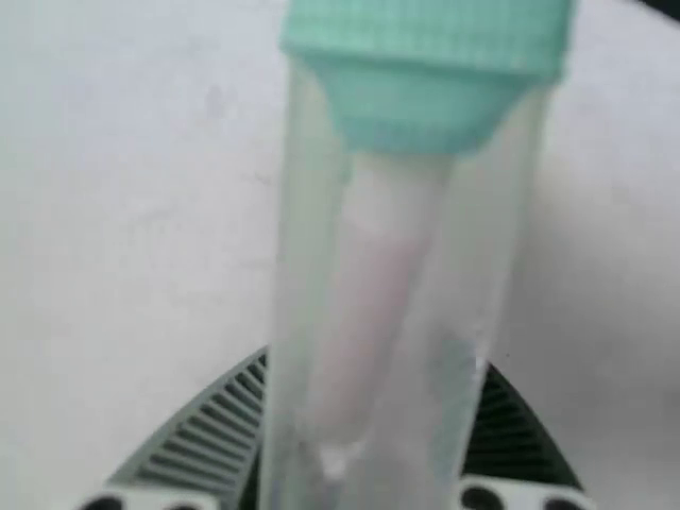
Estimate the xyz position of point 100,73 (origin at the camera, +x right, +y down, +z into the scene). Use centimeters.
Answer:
(-10.4, -7.8, 20.8)

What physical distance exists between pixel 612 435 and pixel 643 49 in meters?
0.126

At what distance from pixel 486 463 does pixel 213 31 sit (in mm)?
184

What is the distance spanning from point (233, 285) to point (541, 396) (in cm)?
12.4

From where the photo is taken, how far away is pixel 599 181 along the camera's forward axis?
0.519 ft

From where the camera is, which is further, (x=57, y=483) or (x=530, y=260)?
(x=57, y=483)

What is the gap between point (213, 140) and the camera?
0.196 meters

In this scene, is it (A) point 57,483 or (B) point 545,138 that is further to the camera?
(A) point 57,483

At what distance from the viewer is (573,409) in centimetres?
16.4

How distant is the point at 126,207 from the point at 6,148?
73mm

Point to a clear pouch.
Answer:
(393, 266)

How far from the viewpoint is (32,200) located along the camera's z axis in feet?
0.733

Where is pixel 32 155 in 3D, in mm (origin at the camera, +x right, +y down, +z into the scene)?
(-143, -46, 222)

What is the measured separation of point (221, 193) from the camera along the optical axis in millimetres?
196

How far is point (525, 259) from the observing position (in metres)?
0.164

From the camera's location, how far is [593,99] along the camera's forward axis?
15.7cm

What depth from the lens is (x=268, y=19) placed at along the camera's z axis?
186 millimetres
